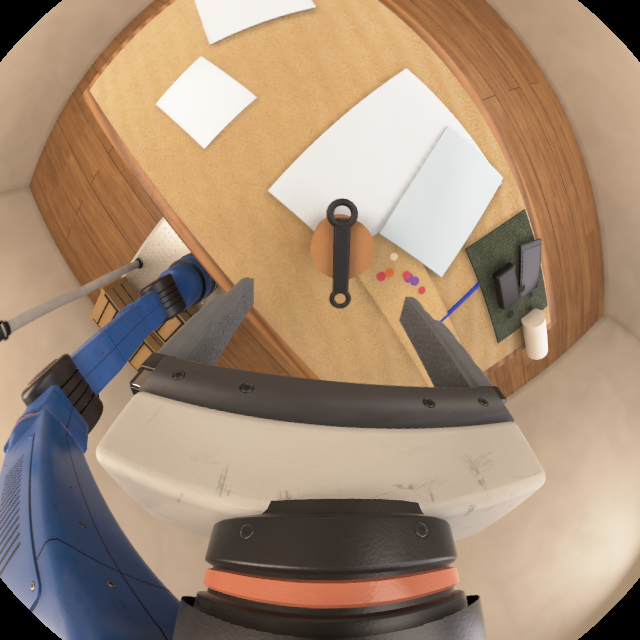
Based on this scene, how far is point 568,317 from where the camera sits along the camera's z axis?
1.345 meters

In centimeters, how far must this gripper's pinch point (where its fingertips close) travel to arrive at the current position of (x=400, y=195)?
37.2

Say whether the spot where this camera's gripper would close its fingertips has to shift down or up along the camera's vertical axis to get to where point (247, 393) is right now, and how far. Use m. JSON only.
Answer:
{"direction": "down", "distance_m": 0.039}

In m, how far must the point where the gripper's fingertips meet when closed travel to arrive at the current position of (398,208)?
0.356

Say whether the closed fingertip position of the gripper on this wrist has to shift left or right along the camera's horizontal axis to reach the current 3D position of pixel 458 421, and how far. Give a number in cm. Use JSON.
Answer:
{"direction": "right", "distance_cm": 3.6}

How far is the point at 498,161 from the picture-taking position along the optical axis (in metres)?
0.386

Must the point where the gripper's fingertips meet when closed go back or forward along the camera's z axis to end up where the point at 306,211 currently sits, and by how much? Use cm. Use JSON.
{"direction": "forward", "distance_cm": 26.1}

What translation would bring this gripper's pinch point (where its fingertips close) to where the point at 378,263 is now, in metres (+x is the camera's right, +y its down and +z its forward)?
(0.118, -0.104, 0.307)

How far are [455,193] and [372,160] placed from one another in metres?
0.191

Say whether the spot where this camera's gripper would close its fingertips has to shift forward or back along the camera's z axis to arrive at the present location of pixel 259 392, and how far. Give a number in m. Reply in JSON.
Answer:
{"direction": "back", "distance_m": 0.137}

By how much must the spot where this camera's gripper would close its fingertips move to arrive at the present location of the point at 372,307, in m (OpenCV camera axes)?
(0.114, -0.012, 0.359)

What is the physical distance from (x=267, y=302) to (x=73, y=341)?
1.760 meters

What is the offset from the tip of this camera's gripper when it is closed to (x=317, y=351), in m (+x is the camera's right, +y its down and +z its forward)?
(-0.014, 0.097, 0.418)

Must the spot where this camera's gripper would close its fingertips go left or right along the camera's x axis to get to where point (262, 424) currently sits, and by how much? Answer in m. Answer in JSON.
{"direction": "left", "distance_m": 0.023}

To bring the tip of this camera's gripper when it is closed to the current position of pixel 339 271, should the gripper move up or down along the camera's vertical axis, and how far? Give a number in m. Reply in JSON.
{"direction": "up", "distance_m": 0.065}

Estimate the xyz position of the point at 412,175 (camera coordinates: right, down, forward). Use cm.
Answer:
(19.0, -29.6, 42.4)

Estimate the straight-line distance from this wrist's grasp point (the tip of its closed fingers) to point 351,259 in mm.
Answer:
230

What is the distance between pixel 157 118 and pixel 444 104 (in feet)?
2.153

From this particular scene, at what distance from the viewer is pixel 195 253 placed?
52.2 cm

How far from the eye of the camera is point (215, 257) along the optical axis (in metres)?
0.521
